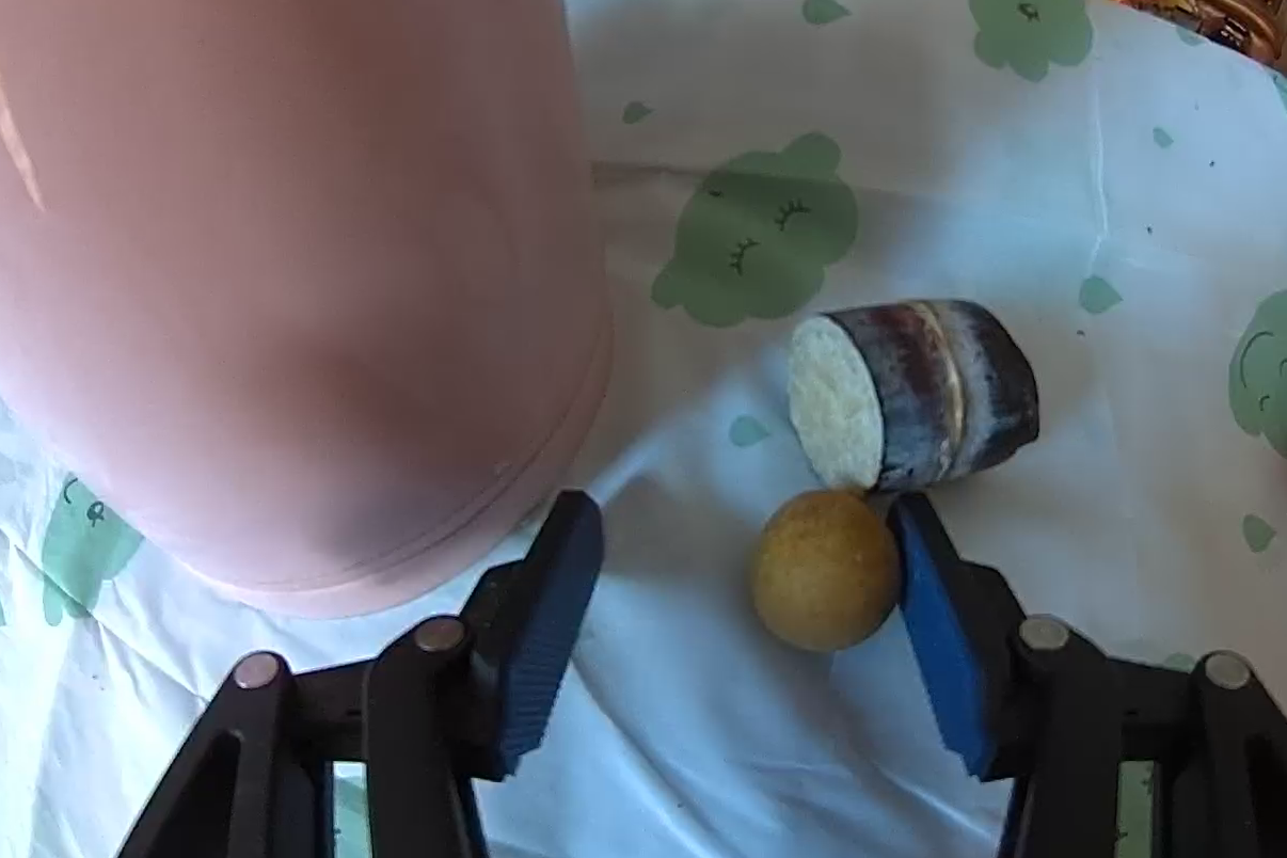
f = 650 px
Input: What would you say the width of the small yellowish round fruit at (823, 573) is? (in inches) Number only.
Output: 1.0
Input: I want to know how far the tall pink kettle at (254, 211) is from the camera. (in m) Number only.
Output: 0.058
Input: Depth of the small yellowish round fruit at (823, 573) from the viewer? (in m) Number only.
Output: 0.099
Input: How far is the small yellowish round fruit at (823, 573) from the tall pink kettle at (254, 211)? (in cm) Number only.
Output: 9.5
